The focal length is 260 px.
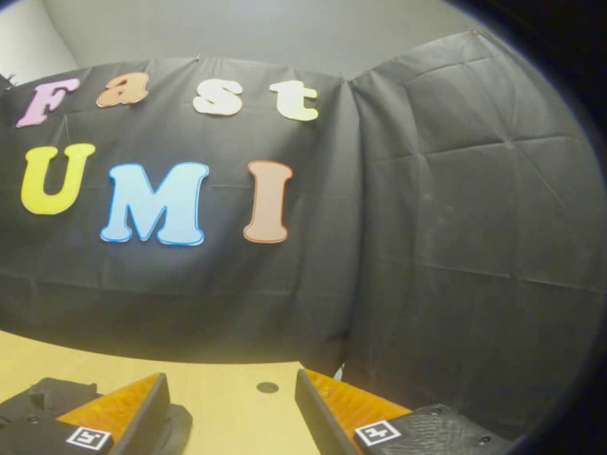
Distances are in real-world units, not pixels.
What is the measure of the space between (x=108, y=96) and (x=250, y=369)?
4.518 ft

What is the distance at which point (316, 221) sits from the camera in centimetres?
96.0

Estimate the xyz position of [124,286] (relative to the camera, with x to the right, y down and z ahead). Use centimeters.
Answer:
(-56.2, 20.7, 64.8)

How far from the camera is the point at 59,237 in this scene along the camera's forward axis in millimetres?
585

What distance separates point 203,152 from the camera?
845 mm

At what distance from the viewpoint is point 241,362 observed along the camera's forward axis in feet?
2.545

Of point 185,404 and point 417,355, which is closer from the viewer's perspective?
point 185,404

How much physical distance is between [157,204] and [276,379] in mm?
716

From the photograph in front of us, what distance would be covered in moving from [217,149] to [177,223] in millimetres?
347

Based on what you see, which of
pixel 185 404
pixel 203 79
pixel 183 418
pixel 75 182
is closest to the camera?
pixel 183 418

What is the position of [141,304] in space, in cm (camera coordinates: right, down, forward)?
(-50.5, 27.5, 66.1)

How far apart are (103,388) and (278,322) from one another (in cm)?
63.2

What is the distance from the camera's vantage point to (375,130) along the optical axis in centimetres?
100.9

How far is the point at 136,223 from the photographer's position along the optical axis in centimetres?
69.6

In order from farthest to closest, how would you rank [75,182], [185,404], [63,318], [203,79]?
[203,79], [75,182], [63,318], [185,404]

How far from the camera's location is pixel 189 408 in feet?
1.205

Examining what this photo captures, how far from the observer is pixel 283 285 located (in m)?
0.883

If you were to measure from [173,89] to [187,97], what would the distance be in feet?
0.307

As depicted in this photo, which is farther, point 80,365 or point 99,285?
point 99,285

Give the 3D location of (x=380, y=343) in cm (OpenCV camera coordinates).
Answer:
(27.6, 40.7, 74.2)

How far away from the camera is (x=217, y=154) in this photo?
0.861m

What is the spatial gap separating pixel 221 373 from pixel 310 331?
15.69 inches

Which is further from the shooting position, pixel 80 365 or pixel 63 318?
pixel 63 318
